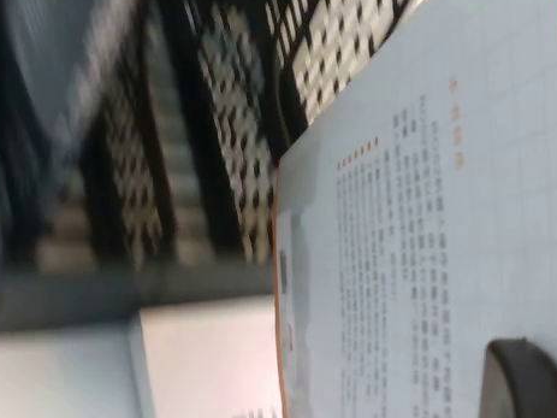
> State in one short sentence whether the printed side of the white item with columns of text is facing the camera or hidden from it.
Its printed side is facing the camera.
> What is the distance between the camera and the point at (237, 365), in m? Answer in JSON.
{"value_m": 0.477}
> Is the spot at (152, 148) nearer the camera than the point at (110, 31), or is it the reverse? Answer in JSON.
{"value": "point at (110, 31)"}
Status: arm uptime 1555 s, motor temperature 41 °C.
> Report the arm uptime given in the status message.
1555 s
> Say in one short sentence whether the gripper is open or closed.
It can't be told from this photo, as only one dark, rounded part that may be a finger is in view at the edge.
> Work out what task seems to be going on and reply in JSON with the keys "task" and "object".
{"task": "handling or moving a printed item", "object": "white book or booklet with columns of text"}
